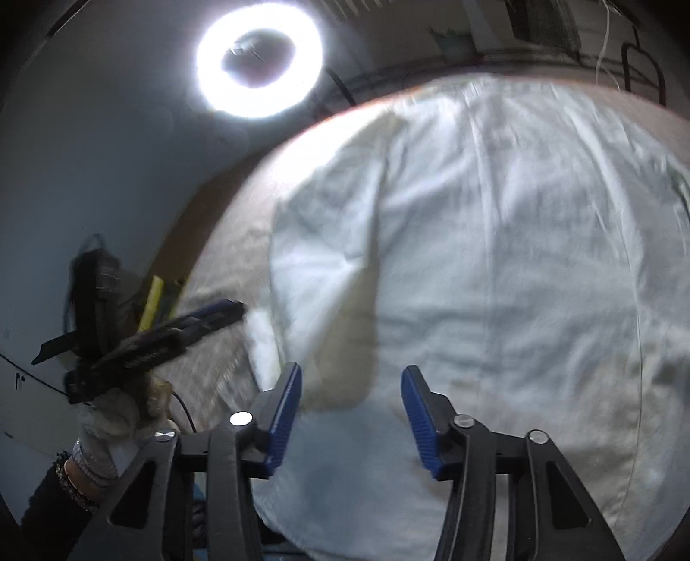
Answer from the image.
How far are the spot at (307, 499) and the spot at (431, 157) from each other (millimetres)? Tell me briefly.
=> Close to 335 millimeters.
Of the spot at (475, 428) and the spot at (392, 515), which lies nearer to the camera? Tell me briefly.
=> The spot at (475, 428) is nearer.
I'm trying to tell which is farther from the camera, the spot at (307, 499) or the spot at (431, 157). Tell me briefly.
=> The spot at (431, 157) is more distant.
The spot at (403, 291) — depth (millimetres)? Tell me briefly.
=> Approximately 192 millimeters.
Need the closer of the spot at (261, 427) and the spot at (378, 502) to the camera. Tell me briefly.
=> The spot at (261, 427), it seems.
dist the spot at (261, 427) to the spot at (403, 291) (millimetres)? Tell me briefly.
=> Roughly 144 millimeters.
